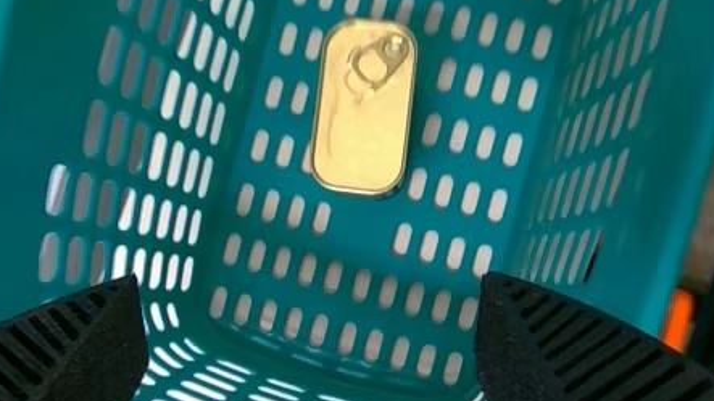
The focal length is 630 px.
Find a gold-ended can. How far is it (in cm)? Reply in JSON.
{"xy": [368, 68], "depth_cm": 33.4}
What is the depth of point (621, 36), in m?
0.275
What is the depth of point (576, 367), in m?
0.101
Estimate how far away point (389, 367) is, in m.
0.358
